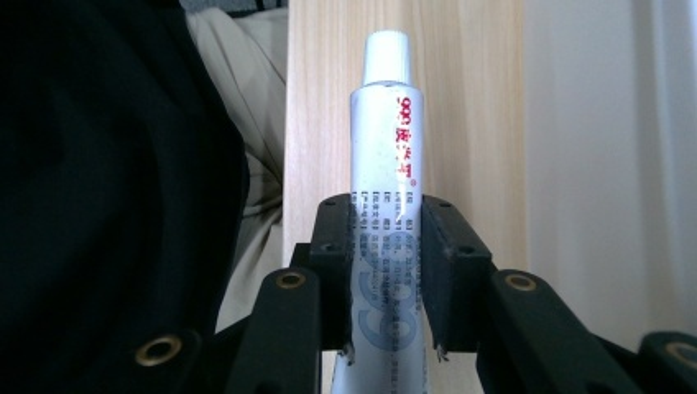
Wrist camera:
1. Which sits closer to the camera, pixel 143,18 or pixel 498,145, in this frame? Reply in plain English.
Pixel 498,145 is the nearer one.
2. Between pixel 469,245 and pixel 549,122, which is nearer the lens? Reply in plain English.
Pixel 469,245 is closer to the camera.
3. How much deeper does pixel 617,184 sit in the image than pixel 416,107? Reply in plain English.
by 10.7 cm
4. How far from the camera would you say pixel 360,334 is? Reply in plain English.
It's 8.0 cm away.
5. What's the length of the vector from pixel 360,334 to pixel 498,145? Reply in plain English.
I get 16.0 cm.
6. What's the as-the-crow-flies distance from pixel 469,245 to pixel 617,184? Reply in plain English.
Roughly 17.2 cm.
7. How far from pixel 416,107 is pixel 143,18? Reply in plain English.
It's about 30.1 cm.
